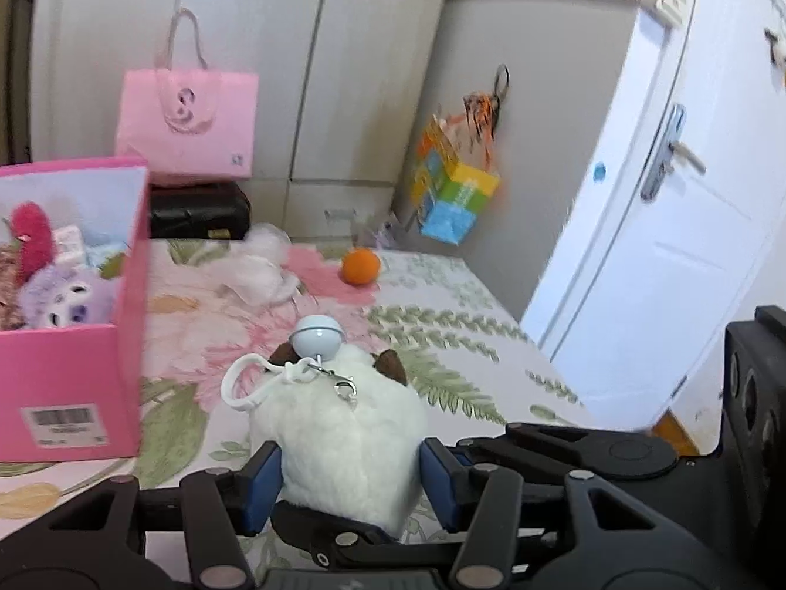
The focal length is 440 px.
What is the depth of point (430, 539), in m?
0.261
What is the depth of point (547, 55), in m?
0.679
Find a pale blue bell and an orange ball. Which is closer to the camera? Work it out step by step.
Pale blue bell: at (316, 337), depth ~ 16.0 cm
Orange ball: at (361, 266), depth ~ 47.0 cm
Depths: 16.0 < 47.0
Closer to the camera: pale blue bell
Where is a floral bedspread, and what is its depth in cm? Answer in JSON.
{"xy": [460, 361], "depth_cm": 41.9}
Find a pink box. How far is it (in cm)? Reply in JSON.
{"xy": [8, 385], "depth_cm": 18.3}
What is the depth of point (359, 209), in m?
1.301
